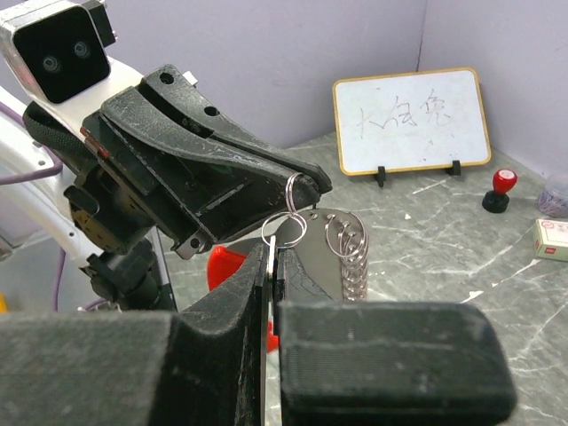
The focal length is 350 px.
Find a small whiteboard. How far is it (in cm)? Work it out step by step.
Location: (417, 120)
Endpoints: (337, 129), (483, 115)
Apparent size = √((483 - 337)² + (129 - 115)²) = 147 px
Real size ≈ 29.9 cm
Depth = focal length · real size / apparent size = 350 · 29.9 / 147 = 71.2 cm
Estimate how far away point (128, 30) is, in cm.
57.5
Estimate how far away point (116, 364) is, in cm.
3.3
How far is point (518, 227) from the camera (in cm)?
59.4
